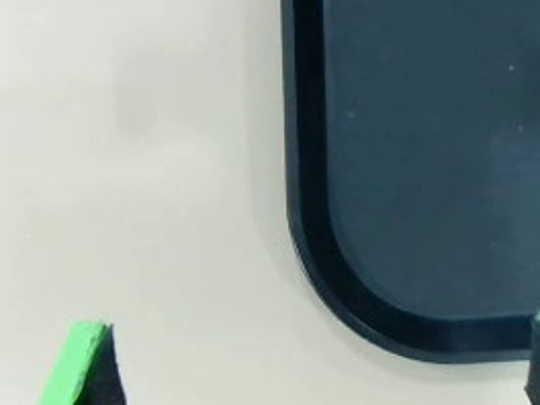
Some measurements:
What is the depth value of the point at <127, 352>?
Roughly 28.6 centimeters from the viewpoint.
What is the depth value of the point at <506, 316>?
Roughly 26.3 centimeters from the viewpoint.
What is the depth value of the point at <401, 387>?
Roughly 27.4 centimeters from the viewpoint.
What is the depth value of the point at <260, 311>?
Roughly 27.8 centimeters from the viewpoint.
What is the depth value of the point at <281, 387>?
Roughly 28.0 centimeters from the viewpoint.
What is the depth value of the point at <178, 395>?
Roughly 28.5 centimeters from the viewpoint.
